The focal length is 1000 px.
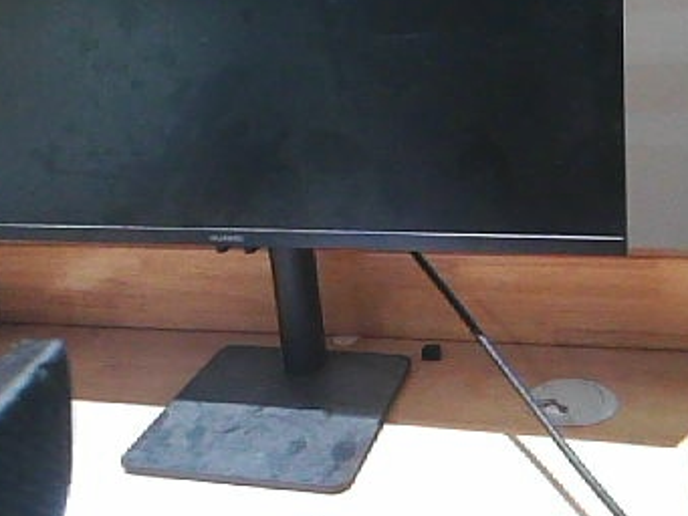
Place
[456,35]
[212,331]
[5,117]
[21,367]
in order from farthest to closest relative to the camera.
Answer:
1. [212,331]
2. [5,117]
3. [456,35]
4. [21,367]

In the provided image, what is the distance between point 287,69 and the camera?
2.120 ft

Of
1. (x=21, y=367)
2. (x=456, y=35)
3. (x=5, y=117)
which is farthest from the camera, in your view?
(x=5, y=117)

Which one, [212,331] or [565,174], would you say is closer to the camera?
[565,174]

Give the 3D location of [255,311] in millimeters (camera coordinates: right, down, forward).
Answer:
(-80, 48, 923)

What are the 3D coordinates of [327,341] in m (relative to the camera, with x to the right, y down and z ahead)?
(-0.013, 0.074, 0.896)

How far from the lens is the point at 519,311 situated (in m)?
0.849

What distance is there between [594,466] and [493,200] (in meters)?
0.200

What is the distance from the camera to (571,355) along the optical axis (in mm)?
832

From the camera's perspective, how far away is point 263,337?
0.920m

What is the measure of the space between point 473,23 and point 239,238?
0.224m

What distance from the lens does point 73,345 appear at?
94.5cm

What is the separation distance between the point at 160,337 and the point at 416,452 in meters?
0.319

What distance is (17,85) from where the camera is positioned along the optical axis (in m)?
0.715

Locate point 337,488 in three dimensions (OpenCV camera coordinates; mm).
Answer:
(-3, 153, 688)

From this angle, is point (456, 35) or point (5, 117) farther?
point (5, 117)

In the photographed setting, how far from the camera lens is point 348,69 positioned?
63.3 centimetres

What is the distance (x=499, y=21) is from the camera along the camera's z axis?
1.941 feet

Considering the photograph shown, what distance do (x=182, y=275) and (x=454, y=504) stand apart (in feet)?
1.235

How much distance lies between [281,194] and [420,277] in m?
0.223

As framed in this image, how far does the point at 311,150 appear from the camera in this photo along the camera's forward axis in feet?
2.164

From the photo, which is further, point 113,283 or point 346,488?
point 113,283

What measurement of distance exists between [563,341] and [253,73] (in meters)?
0.367
